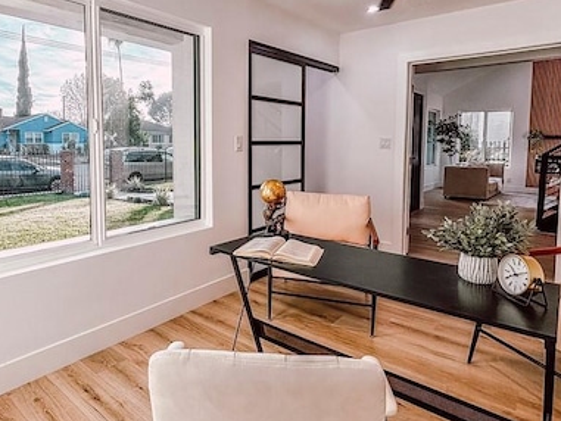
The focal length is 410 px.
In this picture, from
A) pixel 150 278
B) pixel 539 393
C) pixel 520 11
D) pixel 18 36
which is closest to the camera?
pixel 18 36

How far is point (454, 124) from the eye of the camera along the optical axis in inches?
415

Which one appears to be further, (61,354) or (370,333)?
(370,333)

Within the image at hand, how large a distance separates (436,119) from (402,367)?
29.8 ft

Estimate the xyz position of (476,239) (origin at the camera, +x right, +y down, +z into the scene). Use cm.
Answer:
(78, 10, 183)

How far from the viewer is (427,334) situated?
2913 mm

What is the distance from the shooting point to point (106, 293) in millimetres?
2425

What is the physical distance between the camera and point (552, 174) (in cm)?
767

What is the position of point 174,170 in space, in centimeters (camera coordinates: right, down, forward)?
(-83, -32, 302)

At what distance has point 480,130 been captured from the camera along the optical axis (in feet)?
35.5

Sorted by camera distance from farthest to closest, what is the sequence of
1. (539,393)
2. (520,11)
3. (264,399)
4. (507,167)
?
1. (507,167)
2. (520,11)
3. (539,393)
4. (264,399)

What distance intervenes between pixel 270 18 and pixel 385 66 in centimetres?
146

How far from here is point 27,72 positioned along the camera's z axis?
2.00m

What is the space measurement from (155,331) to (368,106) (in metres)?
3.19

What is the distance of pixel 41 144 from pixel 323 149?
329cm

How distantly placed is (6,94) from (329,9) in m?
2.90

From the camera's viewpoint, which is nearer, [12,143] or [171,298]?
[12,143]

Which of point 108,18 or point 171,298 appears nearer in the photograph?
point 108,18

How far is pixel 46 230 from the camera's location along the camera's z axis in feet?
7.30

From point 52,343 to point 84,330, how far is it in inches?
7.6

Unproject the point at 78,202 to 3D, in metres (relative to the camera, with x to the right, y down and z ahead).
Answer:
(-1.25, -0.05, 2.35)

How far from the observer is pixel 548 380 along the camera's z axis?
151 cm

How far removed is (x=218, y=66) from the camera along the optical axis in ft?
9.98
